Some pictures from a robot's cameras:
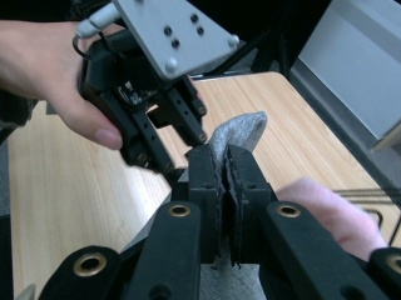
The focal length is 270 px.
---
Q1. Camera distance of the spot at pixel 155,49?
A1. Approx. 5.8 in.

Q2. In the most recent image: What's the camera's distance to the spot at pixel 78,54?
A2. Approx. 7.1 in.

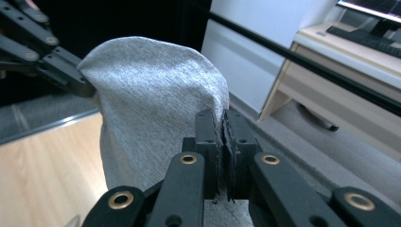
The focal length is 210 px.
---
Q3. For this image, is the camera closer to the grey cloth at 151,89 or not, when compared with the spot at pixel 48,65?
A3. Yes.

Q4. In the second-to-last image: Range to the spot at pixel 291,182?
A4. Approx. 19.0 in.

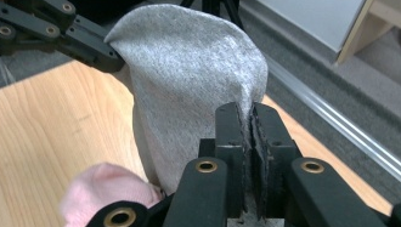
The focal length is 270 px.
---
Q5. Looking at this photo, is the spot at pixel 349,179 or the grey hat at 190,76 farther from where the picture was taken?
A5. The spot at pixel 349,179.

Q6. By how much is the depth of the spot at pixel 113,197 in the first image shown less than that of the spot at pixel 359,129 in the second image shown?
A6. 30.6 in.

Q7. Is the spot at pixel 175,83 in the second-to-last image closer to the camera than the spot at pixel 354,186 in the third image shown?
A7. Yes.

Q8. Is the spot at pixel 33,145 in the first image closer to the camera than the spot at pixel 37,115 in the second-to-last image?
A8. Yes.

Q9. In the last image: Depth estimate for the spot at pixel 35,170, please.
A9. Approx. 15.7 in.

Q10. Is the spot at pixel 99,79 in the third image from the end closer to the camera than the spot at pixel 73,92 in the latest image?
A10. Yes.

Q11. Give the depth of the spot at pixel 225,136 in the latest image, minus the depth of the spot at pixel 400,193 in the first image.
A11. -47.5 in.

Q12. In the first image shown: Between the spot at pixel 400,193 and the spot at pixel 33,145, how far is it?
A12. Approx. 59.0 in.

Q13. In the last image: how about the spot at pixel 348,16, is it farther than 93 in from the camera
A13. No.

